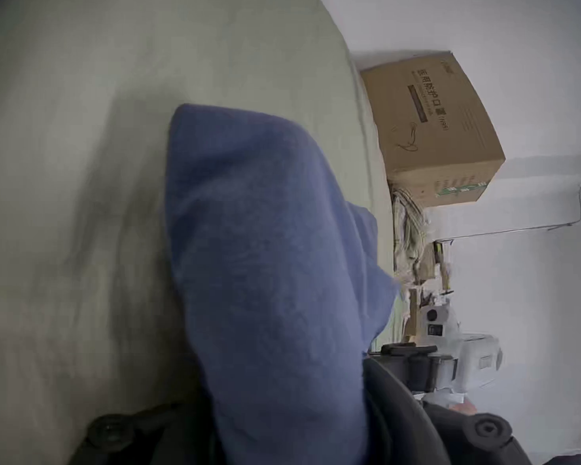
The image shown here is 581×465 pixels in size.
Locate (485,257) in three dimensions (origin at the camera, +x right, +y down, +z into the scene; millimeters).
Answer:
(2180, 225, 1879)

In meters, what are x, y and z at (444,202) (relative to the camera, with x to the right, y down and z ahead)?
(0.827, -0.180, 1.024)

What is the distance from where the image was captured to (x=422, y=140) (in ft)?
2.366

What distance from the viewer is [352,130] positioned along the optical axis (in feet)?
1.078

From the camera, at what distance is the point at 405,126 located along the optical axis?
0.760 meters

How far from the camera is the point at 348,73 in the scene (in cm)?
44.9

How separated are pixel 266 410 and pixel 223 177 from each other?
71 millimetres

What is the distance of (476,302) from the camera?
1.838 meters

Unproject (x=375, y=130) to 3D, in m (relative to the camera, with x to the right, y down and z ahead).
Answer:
(0.324, -0.402, 0.776)

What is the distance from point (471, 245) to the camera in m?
1.995

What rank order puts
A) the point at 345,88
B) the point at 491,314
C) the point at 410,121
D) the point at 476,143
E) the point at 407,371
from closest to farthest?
the point at 407,371, the point at 345,88, the point at 476,143, the point at 410,121, the point at 491,314

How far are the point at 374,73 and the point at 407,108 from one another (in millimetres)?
280

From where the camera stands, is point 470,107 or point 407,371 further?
point 470,107

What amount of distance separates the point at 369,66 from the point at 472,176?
700mm

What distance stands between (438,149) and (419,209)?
0.245 m

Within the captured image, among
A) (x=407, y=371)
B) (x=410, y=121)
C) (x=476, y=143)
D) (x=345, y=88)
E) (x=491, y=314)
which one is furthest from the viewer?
(x=491, y=314)

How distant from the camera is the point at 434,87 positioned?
70.6 centimetres

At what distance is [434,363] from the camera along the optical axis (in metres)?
0.158

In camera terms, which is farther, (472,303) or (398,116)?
(472,303)

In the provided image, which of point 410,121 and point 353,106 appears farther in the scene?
point 410,121

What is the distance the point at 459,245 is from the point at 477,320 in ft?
2.920

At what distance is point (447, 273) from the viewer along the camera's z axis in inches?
82.31

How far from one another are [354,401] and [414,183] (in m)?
0.944
